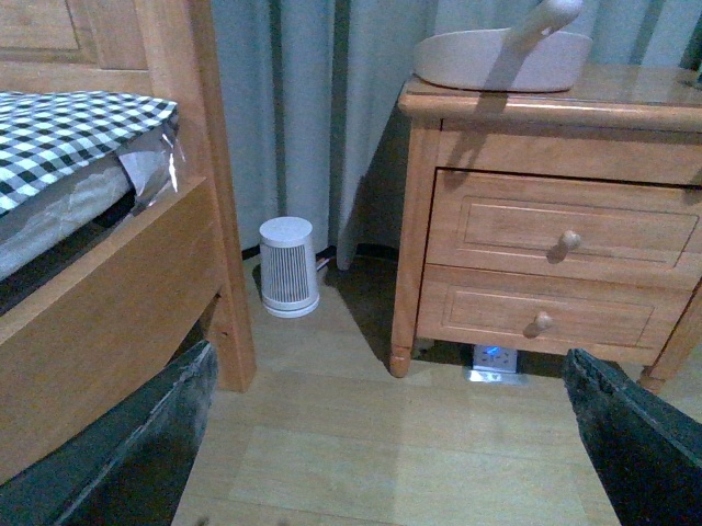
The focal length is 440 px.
Let me know the depth of pixel (388, 375). Reply in plain English. 79.4 cm.
Give the depth of the small white heater at (287, 266) relative to the camera. Reply in plain English. I'd say 90.1 cm.
which is deeper pixel (508, 476) or pixel (448, 376)
Reply in plain English. Pixel (448, 376), I'd say.
Range to the lit power strip at (495, 356)? Reply in plain English. Its depth is about 78.1 cm.
So how far away from us is pixel (172, 369) in this picture? Reply in plain English. About 8.9 cm from the camera.
